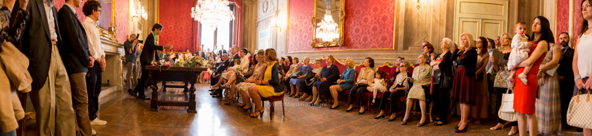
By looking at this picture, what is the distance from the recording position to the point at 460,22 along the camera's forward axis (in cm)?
616

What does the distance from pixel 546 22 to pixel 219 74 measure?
18.5 feet

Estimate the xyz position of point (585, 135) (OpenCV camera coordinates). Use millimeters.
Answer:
(2032, 475, 2230)

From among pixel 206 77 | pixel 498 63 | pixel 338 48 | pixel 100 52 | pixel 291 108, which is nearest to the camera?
pixel 100 52

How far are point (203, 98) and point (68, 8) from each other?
3831 mm

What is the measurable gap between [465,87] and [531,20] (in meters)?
3.96

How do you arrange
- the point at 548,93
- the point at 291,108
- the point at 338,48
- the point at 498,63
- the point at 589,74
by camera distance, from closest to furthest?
the point at 589,74
the point at 548,93
the point at 498,63
the point at 291,108
the point at 338,48

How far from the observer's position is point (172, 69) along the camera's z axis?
177 inches

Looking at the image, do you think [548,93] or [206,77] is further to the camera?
[206,77]

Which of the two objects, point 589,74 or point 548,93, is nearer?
point 589,74

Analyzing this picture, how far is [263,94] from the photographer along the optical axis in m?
4.22

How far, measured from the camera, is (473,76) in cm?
366

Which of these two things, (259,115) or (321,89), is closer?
(259,115)

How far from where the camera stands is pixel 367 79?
5.42 m

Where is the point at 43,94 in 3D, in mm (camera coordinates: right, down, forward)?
(-1656, 173, 2088)

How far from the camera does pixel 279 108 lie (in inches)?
203

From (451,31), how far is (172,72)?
16.7 feet

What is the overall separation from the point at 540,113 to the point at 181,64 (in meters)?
4.20

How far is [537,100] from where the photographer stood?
107 inches

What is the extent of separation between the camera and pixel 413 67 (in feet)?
19.1

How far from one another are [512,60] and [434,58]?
2.06m

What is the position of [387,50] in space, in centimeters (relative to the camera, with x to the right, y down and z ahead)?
(194, -36, 677)

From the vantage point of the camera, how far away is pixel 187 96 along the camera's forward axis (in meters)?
6.19
